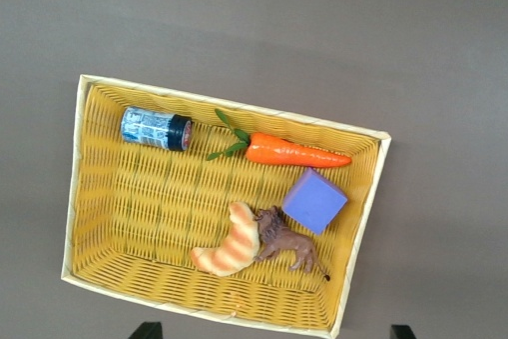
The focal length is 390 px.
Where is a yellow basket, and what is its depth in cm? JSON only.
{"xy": [145, 205], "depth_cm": 56.5}
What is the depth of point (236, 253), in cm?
54.3
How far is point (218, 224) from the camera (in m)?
0.569
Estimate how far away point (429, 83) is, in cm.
53.6
